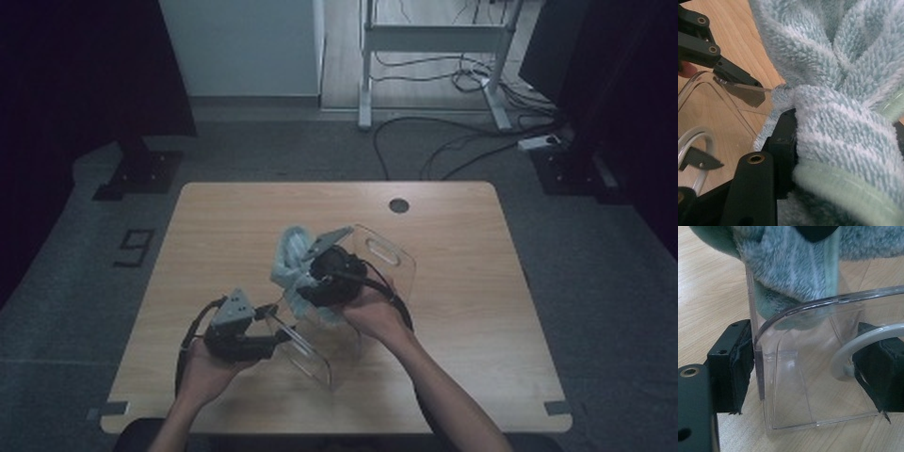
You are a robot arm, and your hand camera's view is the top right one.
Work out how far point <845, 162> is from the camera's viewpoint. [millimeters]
It's about 64 mm away.
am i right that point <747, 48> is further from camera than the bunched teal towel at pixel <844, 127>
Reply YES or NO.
YES.
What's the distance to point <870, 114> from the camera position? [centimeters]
It's 6.8 cm away.
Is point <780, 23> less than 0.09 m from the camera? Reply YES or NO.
YES.
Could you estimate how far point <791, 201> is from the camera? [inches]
About 3.0 in.
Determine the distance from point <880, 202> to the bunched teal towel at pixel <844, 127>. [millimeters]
Just about 26 mm.
